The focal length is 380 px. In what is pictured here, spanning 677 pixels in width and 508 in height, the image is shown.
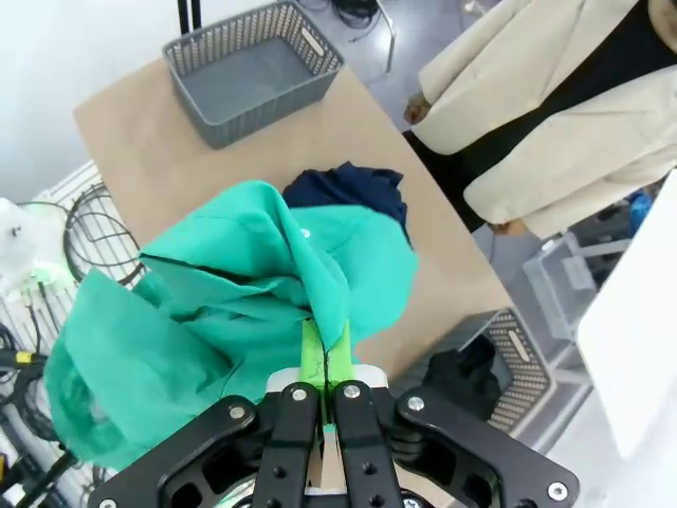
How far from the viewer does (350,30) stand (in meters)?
1.916

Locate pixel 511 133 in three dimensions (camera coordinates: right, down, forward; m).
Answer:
(0.390, -0.288, 0.776)

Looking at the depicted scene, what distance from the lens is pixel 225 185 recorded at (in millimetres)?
717

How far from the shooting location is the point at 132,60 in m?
0.939

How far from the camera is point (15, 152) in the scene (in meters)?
0.890

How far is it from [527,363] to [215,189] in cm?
73.6

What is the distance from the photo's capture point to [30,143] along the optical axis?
2.956 ft

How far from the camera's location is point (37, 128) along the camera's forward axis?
2.853 ft

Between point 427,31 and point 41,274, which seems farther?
point 427,31

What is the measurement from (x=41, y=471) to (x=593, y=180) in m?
1.422

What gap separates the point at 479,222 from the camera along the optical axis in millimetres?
1095

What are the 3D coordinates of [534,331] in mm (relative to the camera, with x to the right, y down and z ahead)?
(1088, 388, 1925)

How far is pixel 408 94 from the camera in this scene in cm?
192.4

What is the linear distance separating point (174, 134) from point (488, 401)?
2.760 ft

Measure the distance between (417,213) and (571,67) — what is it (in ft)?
1.477

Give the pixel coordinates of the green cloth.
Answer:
(244, 297)

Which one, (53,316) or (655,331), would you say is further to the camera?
(655,331)

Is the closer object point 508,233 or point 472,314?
point 472,314
